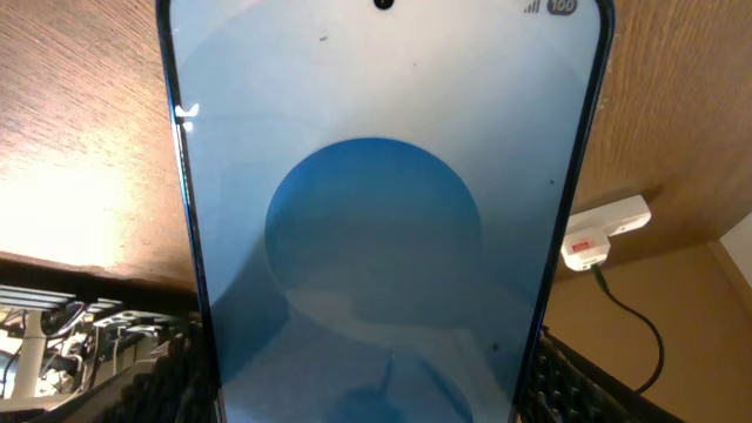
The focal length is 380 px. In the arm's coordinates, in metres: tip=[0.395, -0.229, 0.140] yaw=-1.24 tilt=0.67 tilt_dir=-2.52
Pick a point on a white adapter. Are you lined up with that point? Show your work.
White adapter: at (617, 217)
Going straight down, the gripper lands at: (372, 347)
Offset right in the picture ≈ 0.317 m
Offset up in the picture ≈ -0.295 m (measured in the arm's xy plane; from this camera angle, the point appears above the landing spot)
Picture right, in the arm's axes = (cos(yaw), sin(yaw)) = (cos(-1.24), sin(-1.24)) = (0.325, -0.946)
Picture up, in the arm's axes = (-sin(yaw), cos(yaw)) = (0.946, 0.325)
Move = offset right * picture right + offset up * picture up = 0.317 * (0.325, -0.946) + (-0.295) * (0.946, 0.325) = (-0.176, -0.396) m
New position = tip + move = (0.395, -0.229) + (-0.176, -0.396) = (0.219, -0.625) m
Length of the move = sqrt((-0.176)^2 + (-0.396)^2) = 0.433 m
Lined up (within 0.02 m)? 0.433 >= 0.02, so no
